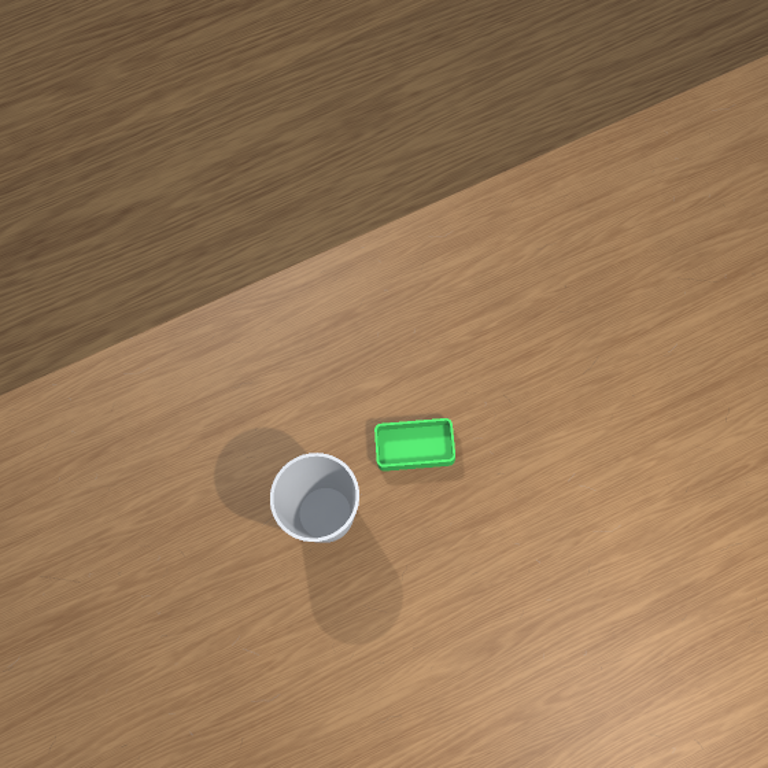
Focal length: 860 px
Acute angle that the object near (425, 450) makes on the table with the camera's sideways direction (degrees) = 4
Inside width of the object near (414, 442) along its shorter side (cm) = 3.8
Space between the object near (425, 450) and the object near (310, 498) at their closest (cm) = 3.7
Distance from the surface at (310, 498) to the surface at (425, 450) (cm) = 12.0
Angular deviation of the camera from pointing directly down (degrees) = 20
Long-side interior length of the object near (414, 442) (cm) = 7.0
